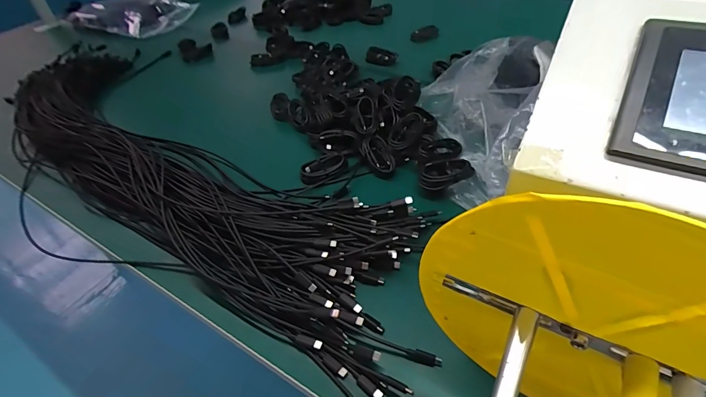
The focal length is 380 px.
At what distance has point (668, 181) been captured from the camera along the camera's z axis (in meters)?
0.202

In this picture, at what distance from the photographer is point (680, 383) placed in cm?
19.9

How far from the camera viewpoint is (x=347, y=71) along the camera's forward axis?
79.0 centimetres

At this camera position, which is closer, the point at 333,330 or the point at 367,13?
the point at 333,330

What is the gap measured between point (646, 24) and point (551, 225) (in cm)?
15.9

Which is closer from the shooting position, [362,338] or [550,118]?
[550,118]

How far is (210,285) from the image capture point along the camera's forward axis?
46.9 cm

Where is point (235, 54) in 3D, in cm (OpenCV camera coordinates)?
(-30.4, -37.4, 98.9)

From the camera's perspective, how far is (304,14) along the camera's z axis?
1.031 metres

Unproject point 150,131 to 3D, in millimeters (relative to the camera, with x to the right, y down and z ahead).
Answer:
(-438, -145, 823)

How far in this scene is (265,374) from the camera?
1.312m

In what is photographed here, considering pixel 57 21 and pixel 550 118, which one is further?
pixel 57 21

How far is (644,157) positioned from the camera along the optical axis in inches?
8.23

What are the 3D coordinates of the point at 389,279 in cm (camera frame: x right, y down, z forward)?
(4.3, 9.6, 44.8)

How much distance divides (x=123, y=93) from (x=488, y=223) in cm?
85.3

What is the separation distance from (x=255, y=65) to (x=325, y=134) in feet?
1.264

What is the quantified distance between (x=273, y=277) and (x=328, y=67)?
50.5cm

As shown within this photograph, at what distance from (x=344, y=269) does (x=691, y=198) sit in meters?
0.317

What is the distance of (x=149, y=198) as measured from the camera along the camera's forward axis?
49.9 cm

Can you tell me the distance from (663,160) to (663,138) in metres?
0.012

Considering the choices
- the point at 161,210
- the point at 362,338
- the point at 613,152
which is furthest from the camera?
the point at 161,210

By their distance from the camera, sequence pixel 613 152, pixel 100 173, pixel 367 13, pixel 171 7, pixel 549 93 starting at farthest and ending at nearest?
pixel 171 7, pixel 367 13, pixel 100 173, pixel 549 93, pixel 613 152

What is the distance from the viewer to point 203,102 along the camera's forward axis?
0.930 meters
